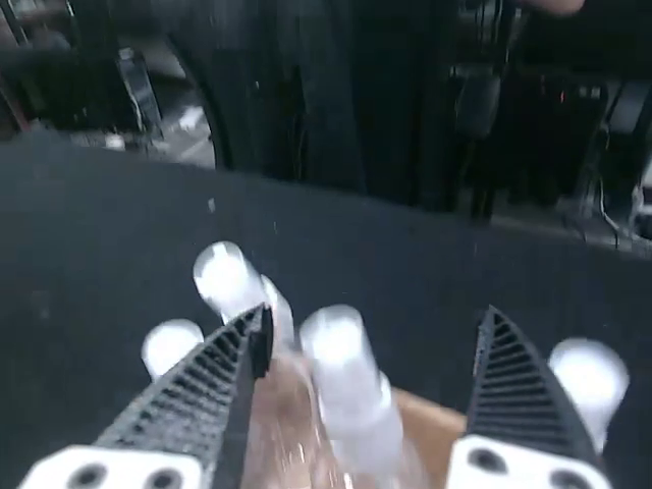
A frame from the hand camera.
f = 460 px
Give me the range from the camera to the surface at (x=229, y=42). Give it in cm. Format: JSON
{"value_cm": 48.4}
How far does the surface at (x=550, y=443) lie from the point of view of this shot? Give it in cm. Format: JSON
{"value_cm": 7.8}
what is distance of the surface at (x=475, y=299) to the camera
Give it in cm. Format: JSON
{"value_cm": 31.5}
What's the depth of the surface at (x=146, y=271) in this frame? Give it in cm. Format: JSON
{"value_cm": 35.6}
For the log: distance between the surface at (x=175, y=299) and the surface at (x=550, y=443)? Give it in cm. Format: JSON
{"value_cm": 29.0}
i need the depth for the surface at (x=429, y=308)
Give it in cm. Format: JSON
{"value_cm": 30.9}
distance from camera to the surface at (x=564, y=98)? Give it in cm. Format: JSON
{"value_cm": 133.0}
